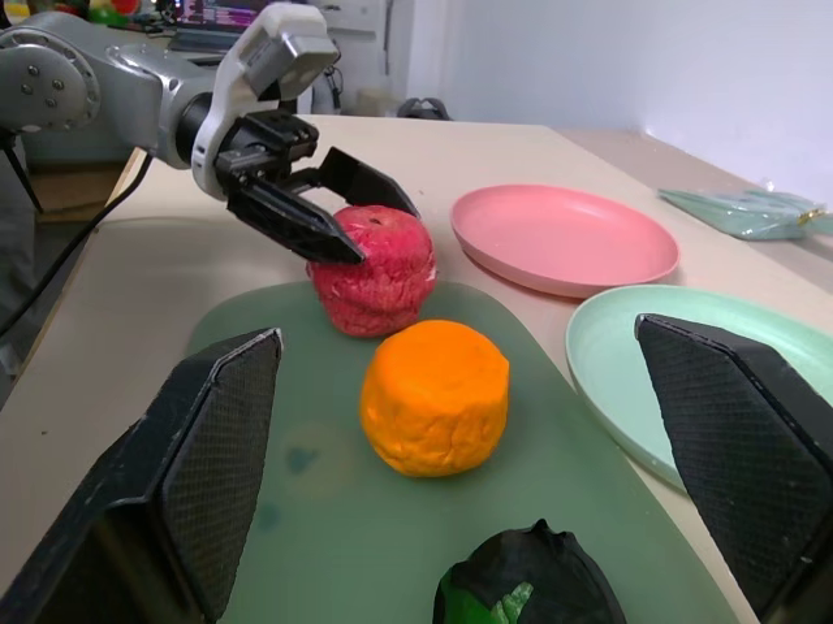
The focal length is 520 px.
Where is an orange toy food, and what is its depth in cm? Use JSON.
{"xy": [435, 393], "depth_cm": 21.0}
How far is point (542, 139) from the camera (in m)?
0.783
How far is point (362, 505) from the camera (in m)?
0.222
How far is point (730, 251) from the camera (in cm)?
48.5
